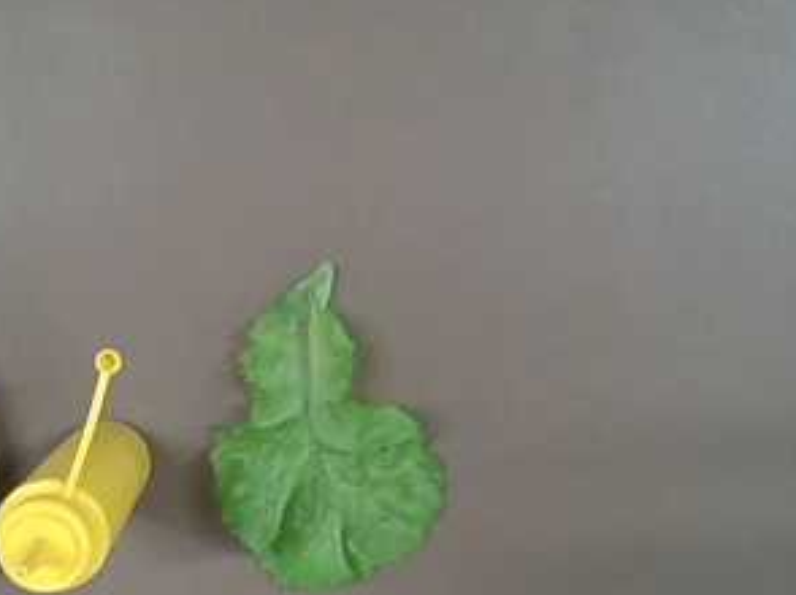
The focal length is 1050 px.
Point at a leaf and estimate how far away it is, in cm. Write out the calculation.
Location: (328, 477)
Endpoints: (249, 342), (377, 568)
Size in pixels = sqrt((377 - 249)**2 + (568 - 342)**2) = 260 px
True size ~ 13.8 cm
Depth = focal length * true size / size in pixels = 1050 * 13.8 / 260 = 55.7 cm
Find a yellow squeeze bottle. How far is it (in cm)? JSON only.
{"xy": [58, 523], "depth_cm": 41.1}
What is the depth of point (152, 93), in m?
0.541
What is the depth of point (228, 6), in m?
0.535
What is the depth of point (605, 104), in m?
0.539
